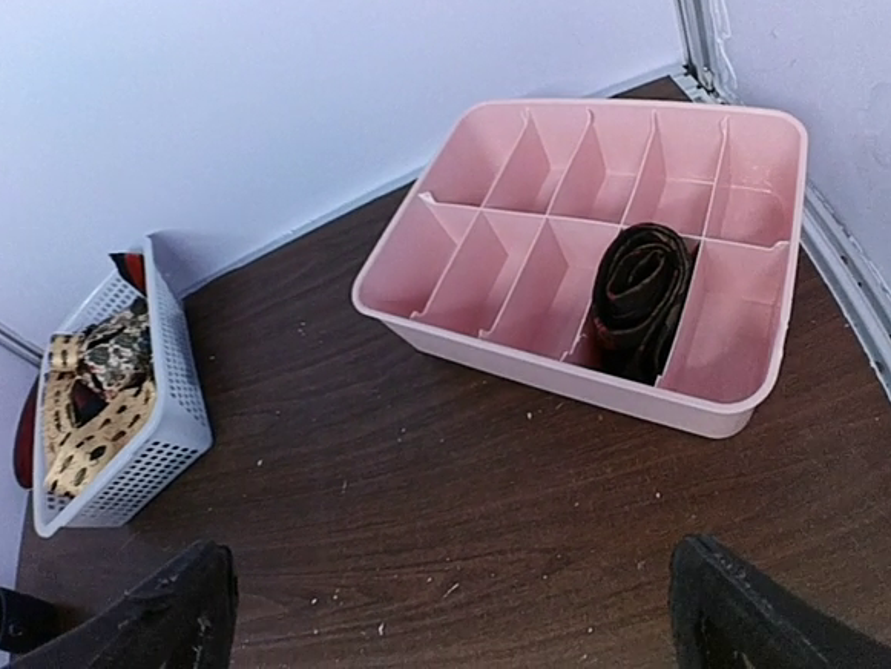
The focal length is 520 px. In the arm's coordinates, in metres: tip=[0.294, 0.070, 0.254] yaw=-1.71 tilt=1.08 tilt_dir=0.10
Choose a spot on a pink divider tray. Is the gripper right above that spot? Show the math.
Pink divider tray: at (479, 270)
Spot straight below the gripper: (615, 594)
Offset right in the picture ≈ -0.067 m
Offset up in the picture ≈ 0.255 m
Picture right, in the arm's axes = (cos(yaw), sin(yaw)) = (cos(-1.71), sin(-1.71)) = (-0.139, -0.990)
Picture up, in the arm's axes = (-sin(yaw), cos(yaw)) = (0.990, -0.139)
Move = offset right × picture right + offset up × picture up = -0.067 × (-0.139, -0.990) + 0.255 × (0.990, -0.139) = (0.262, 0.031) m
New position = tip + move = (0.294, 0.070) + (0.262, 0.031) = (0.556, 0.101) m
Distance to move = √(0.262² + 0.031²) = 0.264 m
Lined up (within 0.02 m)? 0.264 ≥ 0.02, so no
